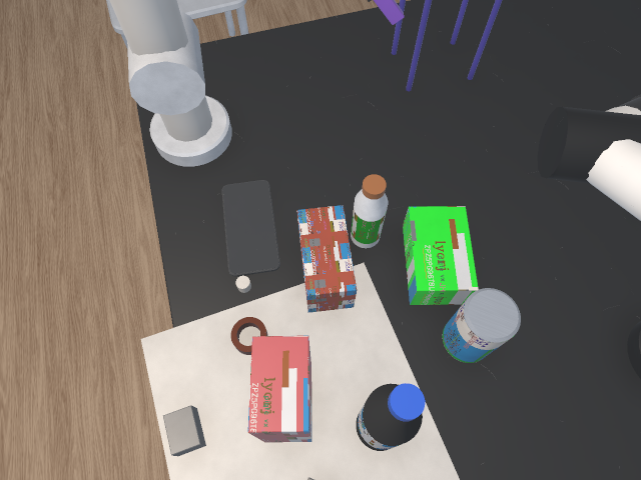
(1) quick check: the box seen at x=280, y=389 or the bottle seen at x=369, y=212 closer to cam? Tell me briefly.
Solution: Going with the box.
(2) quick check: the point at x=379, y=239 or the point at x=139, y=403 closer to cam? Tell me briefly.
Solution: Going with the point at x=379, y=239.
(3) quick check: the point at x=382, y=128 or the point at x=149, y=453 closer to cam? Tell me briefly.
Solution: Going with the point at x=382, y=128.
(4) quick check: the point at x=149, y=387 or the point at x=381, y=191 closer to cam? Tell me briefly.
Solution: Going with the point at x=381, y=191.
